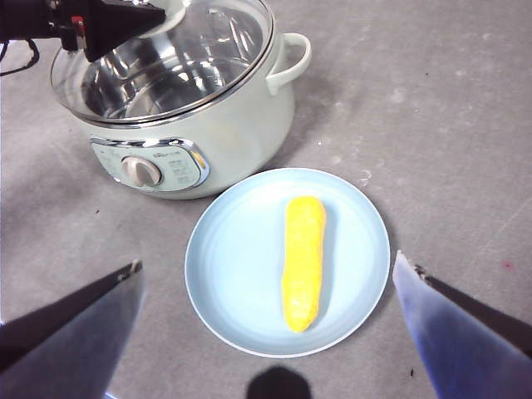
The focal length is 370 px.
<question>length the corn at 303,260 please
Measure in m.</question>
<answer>0.128 m</answer>
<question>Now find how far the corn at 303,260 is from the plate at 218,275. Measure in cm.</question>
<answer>9.4 cm</answer>
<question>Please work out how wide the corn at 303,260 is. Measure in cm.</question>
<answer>3.4 cm</answer>
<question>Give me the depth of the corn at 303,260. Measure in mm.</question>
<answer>339 mm</answer>
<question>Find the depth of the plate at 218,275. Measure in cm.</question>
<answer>37.8 cm</answer>
